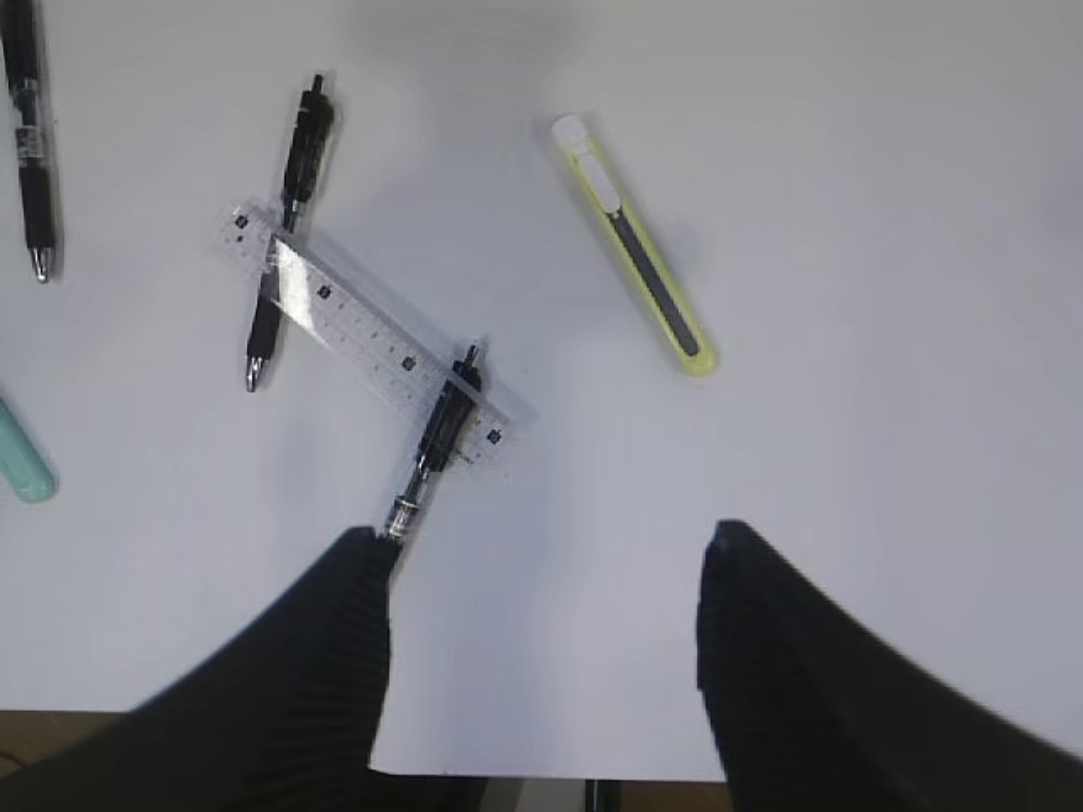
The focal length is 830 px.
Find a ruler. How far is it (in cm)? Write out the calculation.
Pixel: (329, 308)
Endpoints: (229, 218), (498, 448)
Size in the image = sqrt((498 - 229)^2 + (448 - 218)^2) = 354 px
True size: about 16.0 cm
Depth = focal length * true size / size in the image = 830 * 16.0 / 354 = 37.5 cm
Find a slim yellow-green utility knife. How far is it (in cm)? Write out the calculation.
Pixel: (648, 271)
Endpoints: (560, 118), (707, 373)
Size in the image = sqrt((707 - 560)^2 + (373 - 118)^2) = 294 px
True size: about 12.8 cm
Depth = focal length * true size / size in the image = 830 * 12.8 / 294 = 36.1 cm
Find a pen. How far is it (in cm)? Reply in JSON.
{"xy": [36, 212], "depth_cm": 38.7}
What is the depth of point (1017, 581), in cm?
34.7
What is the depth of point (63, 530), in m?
0.388
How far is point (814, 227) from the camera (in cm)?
36.0
